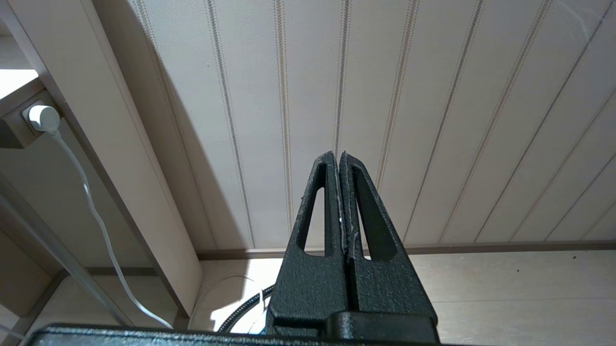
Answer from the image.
The estimated depth of point (216, 321) from the camera is 69.4 centimeters.
Relative to the camera, point (474, 253) sits at a depth of 72.0 centimeters.
Of the two, point (451, 129) and point (297, 184), the farther is point (297, 184).
Between point (463, 158) and point (359, 70), the one more in the foreground is point (359, 70).
